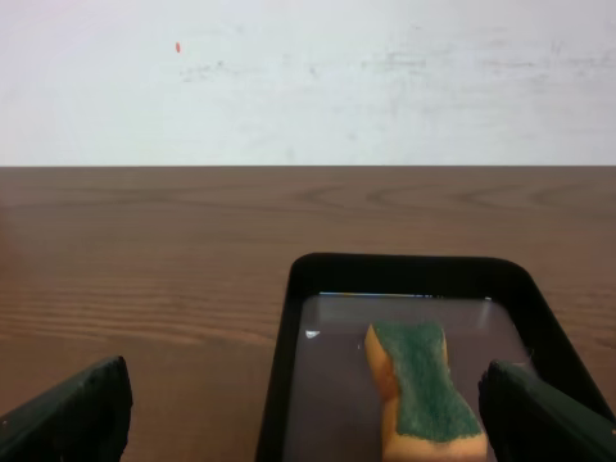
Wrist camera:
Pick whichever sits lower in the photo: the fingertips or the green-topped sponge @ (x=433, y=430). The green-topped sponge @ (x=433, y=430)
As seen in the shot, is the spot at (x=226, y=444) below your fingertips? Yes
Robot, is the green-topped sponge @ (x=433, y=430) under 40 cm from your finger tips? Yes
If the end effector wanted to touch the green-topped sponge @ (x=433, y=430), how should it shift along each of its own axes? Right by 7.0 cm, then down by 12.4 cm, then forward by 8.4 cm
